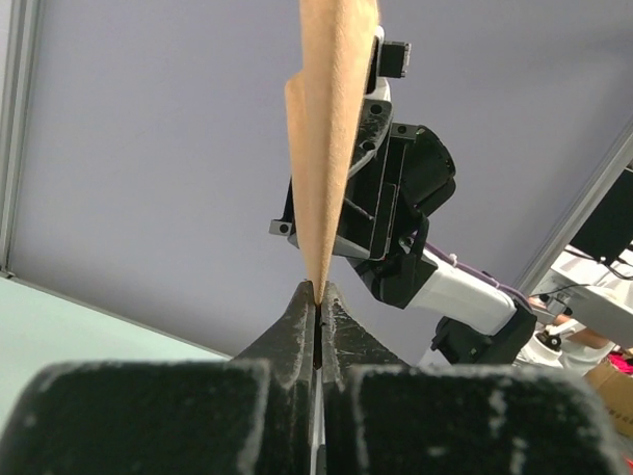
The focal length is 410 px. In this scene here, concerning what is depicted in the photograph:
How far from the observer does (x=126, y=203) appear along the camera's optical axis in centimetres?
81.7

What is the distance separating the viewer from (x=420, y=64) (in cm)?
67.9

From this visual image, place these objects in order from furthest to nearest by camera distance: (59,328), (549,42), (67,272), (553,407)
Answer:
(67,272) → (59,328) → (549,42) → (553,407)

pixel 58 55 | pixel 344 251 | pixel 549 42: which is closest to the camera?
pixel 344 251

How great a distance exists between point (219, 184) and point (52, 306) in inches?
16.09

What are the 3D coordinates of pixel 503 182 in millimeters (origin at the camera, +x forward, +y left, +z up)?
(753, -351, 103)

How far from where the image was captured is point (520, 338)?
0.505 meters

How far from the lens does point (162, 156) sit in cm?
77.5

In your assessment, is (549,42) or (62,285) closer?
(549,42)

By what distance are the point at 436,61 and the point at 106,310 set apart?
846mm

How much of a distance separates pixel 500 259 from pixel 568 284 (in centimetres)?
30.5

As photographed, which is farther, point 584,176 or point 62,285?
point 62,285

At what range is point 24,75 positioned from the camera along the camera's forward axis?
28.09 inches

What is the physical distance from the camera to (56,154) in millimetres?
783

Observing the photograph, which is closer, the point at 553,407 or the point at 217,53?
the point at 553,407

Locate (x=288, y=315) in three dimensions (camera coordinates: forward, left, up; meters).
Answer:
(0.111, 0.008, -0.021)

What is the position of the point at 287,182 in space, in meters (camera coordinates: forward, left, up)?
(0.781, 0.055, 0.105)

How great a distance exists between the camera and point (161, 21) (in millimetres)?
680

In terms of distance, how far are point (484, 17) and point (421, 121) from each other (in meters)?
0.185

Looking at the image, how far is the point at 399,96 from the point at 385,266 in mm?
435

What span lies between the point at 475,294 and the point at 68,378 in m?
0.475

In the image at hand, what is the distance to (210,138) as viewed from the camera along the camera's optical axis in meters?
0.755

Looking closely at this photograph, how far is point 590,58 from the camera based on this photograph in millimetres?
663
